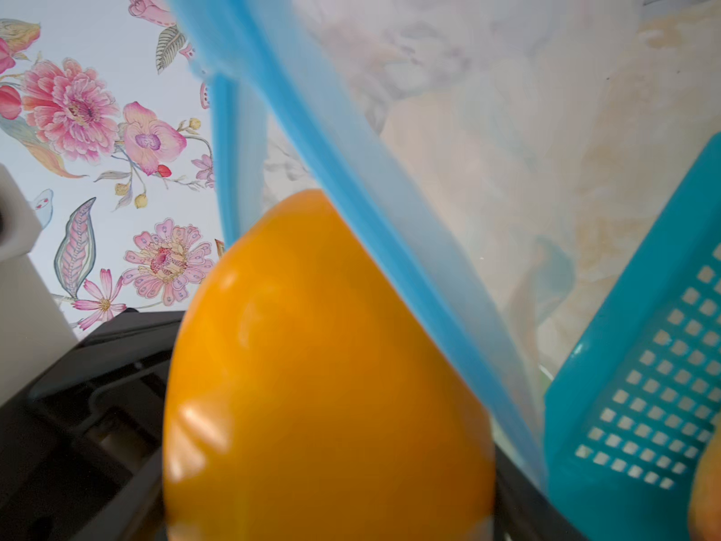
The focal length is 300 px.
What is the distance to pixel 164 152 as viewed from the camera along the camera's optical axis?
49.0cm

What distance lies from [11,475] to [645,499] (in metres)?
0.28

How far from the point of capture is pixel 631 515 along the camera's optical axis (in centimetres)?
17.2

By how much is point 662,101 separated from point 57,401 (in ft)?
1.31

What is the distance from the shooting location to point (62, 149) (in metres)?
0.43

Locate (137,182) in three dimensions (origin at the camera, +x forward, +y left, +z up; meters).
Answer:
(0.483, 0.379, 0.139)

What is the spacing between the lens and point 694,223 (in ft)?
0.45

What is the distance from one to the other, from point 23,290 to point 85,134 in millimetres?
496

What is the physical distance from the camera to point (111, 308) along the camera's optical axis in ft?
1.69

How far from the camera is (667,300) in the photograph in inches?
5.61

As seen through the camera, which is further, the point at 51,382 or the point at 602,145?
the point at 602,145

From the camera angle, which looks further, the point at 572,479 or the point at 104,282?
the point at 104,282

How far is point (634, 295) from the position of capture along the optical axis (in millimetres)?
146

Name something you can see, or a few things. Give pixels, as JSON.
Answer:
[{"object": "orange mango", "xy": [321, 374]}]

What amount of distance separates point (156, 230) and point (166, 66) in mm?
253

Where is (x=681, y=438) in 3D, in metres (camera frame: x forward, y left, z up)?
(0.174, -0.167, -0.082)

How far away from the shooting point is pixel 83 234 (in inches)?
18.40

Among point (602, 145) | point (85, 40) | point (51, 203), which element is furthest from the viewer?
point (51, 203)
